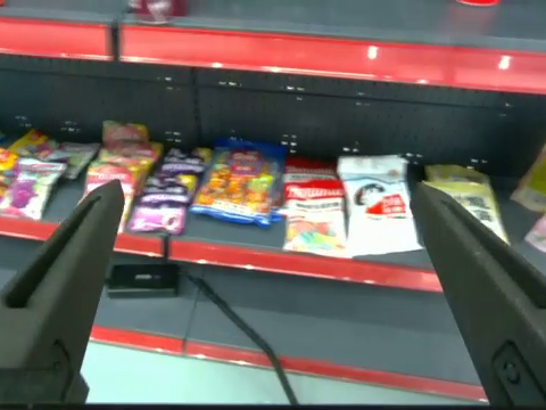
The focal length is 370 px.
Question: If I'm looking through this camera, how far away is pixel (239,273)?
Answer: I'd estimate 44 in.

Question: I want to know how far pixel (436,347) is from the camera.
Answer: 40 in.

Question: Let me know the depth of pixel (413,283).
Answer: About 28 in from the camera.

